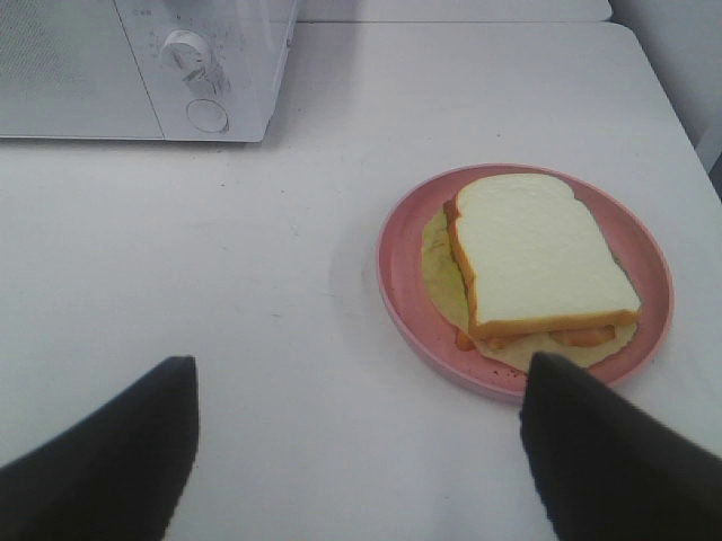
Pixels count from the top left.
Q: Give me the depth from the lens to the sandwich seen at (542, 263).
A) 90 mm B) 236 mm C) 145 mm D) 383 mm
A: D) 383 mm
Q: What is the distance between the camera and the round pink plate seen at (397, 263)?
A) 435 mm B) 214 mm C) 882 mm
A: A) 435 mm
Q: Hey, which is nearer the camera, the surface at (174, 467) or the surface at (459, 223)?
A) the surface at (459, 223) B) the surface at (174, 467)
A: B) the surface at (174, 467)
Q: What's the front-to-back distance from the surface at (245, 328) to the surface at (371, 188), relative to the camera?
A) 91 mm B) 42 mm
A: A) 91 mm
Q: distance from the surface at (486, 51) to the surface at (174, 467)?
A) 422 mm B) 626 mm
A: B) 626 mm
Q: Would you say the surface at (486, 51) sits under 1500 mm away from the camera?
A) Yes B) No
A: A) Yes
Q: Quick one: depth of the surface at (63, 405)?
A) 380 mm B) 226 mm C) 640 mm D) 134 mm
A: A) 380 mm
